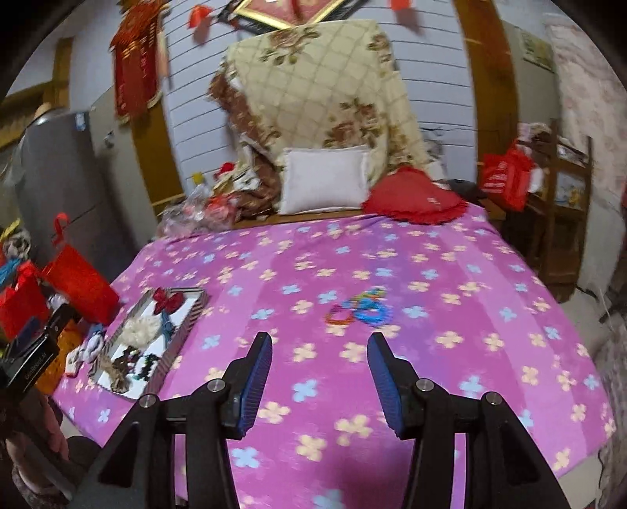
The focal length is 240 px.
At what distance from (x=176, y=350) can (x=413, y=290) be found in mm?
519

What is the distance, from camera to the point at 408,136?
929mm

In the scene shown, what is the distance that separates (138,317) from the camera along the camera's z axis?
538 millimetres

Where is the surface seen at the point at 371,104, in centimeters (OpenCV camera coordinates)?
(25.9, -80.6, 89.6)

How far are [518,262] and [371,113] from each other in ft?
2.958

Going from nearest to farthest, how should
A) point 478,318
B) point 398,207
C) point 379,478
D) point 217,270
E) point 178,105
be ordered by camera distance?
point 379,478 < point 478,318 < point 217,270 < point 398,207 < point 178,105

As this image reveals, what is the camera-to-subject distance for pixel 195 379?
374 millimetres

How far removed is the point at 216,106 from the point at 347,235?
44.07 inches

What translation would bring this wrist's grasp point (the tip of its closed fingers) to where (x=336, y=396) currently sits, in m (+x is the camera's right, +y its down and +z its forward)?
(0.029, 0.140, 0.197)

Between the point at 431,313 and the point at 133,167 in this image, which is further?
the point at 133,167

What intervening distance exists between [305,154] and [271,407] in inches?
44.89

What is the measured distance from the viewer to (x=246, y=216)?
1.110 m

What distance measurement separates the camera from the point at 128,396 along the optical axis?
12.38 inches

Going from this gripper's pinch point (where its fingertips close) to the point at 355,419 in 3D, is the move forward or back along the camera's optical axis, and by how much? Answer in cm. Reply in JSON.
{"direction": "forward", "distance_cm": 16.0}

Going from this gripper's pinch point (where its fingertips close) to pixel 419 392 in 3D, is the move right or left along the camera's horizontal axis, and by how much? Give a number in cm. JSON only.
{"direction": "right", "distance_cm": 3.3}

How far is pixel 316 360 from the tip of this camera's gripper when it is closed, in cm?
27.9

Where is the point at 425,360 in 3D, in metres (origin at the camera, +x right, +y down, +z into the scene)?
(0.178, 0.135, 0.347)

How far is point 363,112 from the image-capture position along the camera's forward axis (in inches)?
36.91

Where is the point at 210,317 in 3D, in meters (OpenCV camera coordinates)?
(-0.242, 0.093, 0.514)

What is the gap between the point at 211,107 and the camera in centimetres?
104.3

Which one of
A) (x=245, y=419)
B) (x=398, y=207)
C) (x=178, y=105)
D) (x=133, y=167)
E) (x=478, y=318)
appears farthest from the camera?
(x=133, y=167)

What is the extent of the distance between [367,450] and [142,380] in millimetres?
438

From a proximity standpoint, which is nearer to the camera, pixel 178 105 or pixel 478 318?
pixel 478 318

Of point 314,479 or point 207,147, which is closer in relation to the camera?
point 314,479

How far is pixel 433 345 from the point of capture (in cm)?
36.8

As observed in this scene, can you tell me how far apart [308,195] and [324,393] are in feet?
2.963

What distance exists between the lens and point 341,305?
0.491 metres
